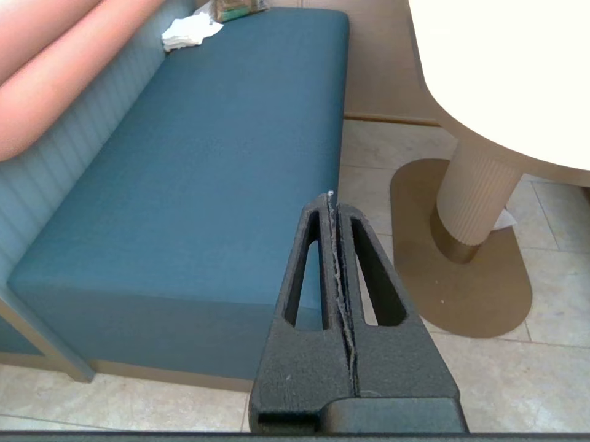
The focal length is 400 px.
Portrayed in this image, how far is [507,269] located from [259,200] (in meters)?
0.862

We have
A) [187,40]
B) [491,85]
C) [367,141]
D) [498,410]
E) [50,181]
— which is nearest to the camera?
[491,85]

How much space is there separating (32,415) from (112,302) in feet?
1.653

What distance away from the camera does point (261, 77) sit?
1.021 metres

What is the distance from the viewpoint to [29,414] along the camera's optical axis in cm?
86.5

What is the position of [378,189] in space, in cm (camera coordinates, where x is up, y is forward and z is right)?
(10.9, 141.1, 28.8)

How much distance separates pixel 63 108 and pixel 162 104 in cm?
33.9

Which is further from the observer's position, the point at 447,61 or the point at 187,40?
the point at 187,40

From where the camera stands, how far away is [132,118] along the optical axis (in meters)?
0.889

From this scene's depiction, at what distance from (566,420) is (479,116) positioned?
86.6 centimetres

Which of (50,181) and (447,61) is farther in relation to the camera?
(50,181)

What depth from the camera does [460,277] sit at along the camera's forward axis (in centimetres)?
115.6

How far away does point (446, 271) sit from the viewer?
1170 mm

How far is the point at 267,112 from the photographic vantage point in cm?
90.5

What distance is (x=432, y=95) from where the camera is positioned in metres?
0.443

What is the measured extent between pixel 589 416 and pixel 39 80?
127.7cm

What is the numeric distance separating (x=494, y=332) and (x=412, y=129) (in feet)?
3.026

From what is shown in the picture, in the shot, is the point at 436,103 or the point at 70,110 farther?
the point at 70,110

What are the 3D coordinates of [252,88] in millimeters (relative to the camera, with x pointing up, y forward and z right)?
(321, 981, -105)

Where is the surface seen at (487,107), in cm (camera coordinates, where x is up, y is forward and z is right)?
(12.1, 43.0, 20.3)

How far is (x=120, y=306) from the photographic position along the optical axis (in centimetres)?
60.8

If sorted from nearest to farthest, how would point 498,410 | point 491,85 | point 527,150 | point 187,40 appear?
point 527,150
point 491,85
point 498,410
point 187,40

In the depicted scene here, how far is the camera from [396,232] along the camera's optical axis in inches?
49.87
